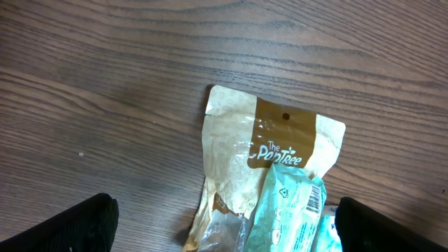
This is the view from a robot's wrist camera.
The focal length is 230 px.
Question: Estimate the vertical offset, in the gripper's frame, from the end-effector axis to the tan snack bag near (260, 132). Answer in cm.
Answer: 2.1 cm down

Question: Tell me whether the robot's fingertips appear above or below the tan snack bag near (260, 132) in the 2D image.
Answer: below

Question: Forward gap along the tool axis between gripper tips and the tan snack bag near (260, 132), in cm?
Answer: 10.7 cm

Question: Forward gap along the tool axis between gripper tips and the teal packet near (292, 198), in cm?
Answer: 8.2 cm

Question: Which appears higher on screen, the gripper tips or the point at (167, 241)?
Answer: the gripper tips

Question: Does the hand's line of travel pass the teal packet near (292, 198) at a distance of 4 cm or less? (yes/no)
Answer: no

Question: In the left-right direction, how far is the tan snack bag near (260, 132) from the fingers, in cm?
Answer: 3.2 cm to the right

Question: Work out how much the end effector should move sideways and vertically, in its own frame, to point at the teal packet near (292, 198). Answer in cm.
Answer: 6.1 cm to the right; 7.3 cm down

